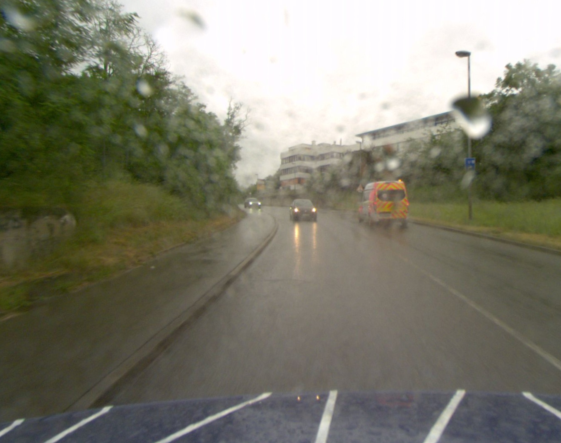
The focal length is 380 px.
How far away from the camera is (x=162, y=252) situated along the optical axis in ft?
34.9

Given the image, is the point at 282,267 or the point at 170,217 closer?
the point at 282,267

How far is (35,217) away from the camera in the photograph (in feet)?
25.9

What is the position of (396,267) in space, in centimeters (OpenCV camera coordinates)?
(279, 108, 860)

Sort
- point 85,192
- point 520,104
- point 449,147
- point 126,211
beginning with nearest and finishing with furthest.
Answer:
point 85,192, point 126,211, point 520,104, point 449,147

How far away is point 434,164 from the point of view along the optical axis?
40.1 meters

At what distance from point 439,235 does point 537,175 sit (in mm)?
14015

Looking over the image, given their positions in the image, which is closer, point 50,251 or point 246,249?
point 50,251

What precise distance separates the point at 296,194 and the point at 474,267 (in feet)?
201

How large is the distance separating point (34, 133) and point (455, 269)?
9043 millimetres

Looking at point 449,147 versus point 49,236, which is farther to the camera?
point 449,147

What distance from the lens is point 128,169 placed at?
54.9ft

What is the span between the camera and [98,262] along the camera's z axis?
8.43 meters

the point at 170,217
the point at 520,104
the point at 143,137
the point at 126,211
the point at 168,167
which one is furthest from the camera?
the point at 520,104

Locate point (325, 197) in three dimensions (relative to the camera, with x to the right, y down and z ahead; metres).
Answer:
(7.14, -3.60, 55.99)

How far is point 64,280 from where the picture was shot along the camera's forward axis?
25.0ft

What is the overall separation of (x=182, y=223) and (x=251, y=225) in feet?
20.3

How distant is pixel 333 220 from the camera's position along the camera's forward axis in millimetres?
25045

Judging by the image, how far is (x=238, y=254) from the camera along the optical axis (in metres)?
10.9

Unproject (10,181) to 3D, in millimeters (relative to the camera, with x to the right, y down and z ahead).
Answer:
(-5178, -822, 8250)

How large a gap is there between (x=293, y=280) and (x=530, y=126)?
25488 mm

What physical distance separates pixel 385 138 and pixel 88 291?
68385 millimetres

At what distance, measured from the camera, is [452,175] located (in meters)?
39.1
